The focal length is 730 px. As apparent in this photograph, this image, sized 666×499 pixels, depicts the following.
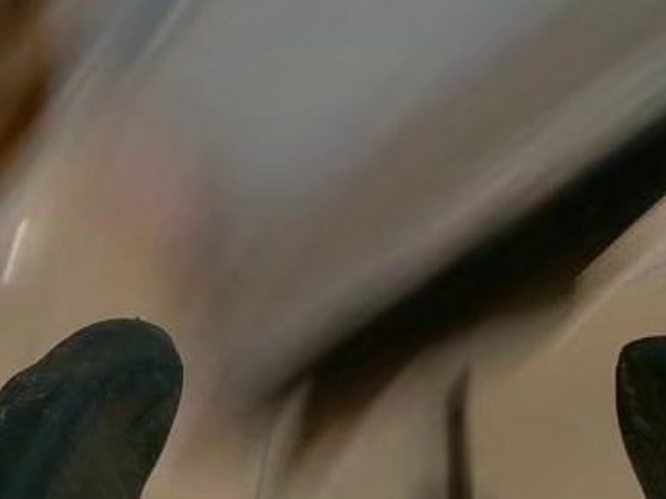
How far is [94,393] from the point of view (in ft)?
0.244

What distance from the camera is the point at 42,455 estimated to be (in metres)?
0.064

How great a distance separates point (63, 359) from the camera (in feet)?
0.272

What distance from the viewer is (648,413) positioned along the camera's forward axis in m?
0.093

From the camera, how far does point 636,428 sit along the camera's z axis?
9.7 cm

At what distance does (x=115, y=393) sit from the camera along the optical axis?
0.255ft

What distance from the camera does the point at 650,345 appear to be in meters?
0.097

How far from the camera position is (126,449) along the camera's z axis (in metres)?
0.080

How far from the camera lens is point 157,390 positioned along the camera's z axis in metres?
0.089
